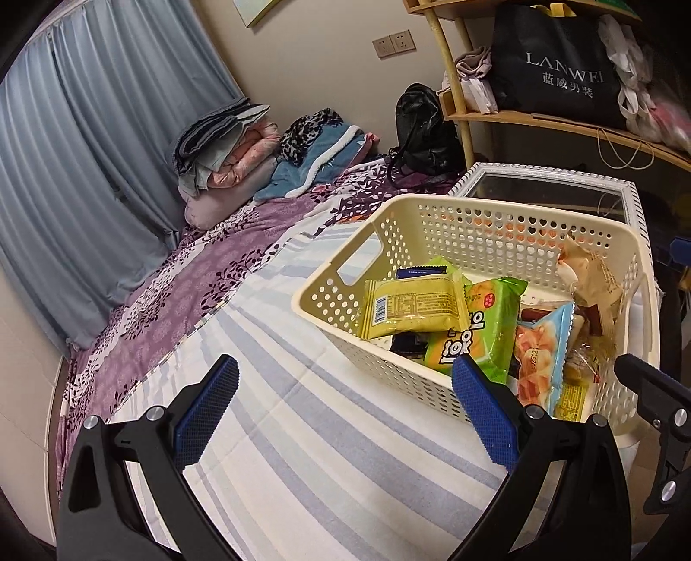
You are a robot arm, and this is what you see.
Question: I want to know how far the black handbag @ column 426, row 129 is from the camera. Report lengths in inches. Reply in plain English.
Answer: The camera sees the black handbag @ column 426, row 129 at a depth of 26.3 in.

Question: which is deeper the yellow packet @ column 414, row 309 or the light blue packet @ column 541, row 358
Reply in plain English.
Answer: Of the yellow packet @ column 414, row 309 and the light blue packet @ column 541, row 358, the one with the larger depth is the yellow packet.

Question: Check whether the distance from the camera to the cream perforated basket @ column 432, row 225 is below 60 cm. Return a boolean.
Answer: True

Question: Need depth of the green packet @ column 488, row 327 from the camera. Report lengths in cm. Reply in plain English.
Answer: The distance from the camera to the green packet @ column 488, row 327 is 13.1 cm.

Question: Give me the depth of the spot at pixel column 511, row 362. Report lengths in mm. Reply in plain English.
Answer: Seen from the camera, the spot at pixel column 511, row 362 lies at a depth of 138 mm.

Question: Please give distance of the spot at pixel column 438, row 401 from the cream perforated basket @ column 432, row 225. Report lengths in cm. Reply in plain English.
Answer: The Euclidean distance from the spot at pixel column 438, row 401 to the cream perforated basket @ column 432, row 225 measures 20.2 cm.

